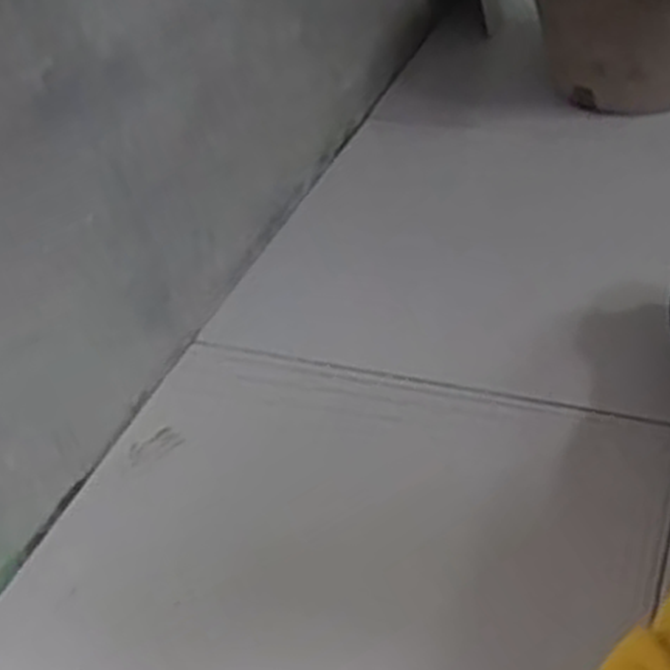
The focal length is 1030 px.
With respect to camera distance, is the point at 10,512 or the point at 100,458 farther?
the point at 100,458

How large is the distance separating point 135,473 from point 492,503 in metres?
0.251

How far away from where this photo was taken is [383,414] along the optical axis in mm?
767

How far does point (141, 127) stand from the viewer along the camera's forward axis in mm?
736

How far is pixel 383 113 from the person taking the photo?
112.2 centimetres

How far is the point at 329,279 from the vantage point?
97.8 cm

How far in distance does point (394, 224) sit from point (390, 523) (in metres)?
0.455

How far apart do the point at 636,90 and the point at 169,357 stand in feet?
1.854

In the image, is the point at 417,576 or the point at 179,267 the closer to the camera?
the point at 417,576

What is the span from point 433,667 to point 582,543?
13.1 cm

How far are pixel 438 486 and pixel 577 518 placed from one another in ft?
0.323

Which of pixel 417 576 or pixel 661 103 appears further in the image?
pixel 661 103

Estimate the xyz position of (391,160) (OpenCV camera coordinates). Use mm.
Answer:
(60, -185, 1099)

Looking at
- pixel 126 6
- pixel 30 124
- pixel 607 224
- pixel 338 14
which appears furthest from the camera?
pixel 607 224

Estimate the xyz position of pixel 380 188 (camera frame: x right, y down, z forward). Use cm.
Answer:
(4.8, -15.2, 107.7)

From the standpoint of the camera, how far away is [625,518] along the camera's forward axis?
0.657 m

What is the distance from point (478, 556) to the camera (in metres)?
0.654

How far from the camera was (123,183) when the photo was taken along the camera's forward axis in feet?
2.356

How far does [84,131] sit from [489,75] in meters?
0.660

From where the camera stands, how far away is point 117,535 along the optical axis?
0.690 meters

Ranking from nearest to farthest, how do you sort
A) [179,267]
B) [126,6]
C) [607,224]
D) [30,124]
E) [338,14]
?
[30,124], [126,6], [179,267], [338,14], [607,224]

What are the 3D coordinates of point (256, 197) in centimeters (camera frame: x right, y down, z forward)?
(-6.9, -12.1, 91.5)

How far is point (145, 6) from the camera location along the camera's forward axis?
2.345ft
